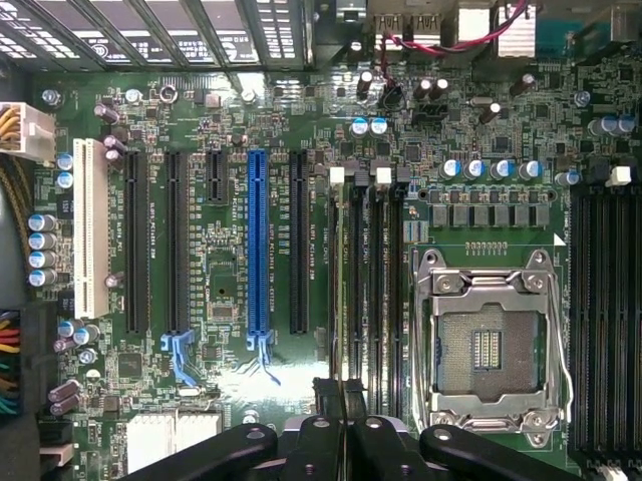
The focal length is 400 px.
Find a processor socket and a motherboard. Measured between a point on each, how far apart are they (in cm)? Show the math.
Processor socket: at (489, 368), depth ≈ 20.1 cm
Motherboard: at (268, 234), depth ≈ 20.1 cm
Offset in the image plane ≈ 13.2 cm
Depth offset = 20.1 - 20.1 = 0.0 cm
Straight-line distance = √(offset in the image plane² + depth offset²) = √(13.2² + 0.0²) = 13.2 cm
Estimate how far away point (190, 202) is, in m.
0.20
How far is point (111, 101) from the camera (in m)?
0.20
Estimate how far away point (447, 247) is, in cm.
20.2
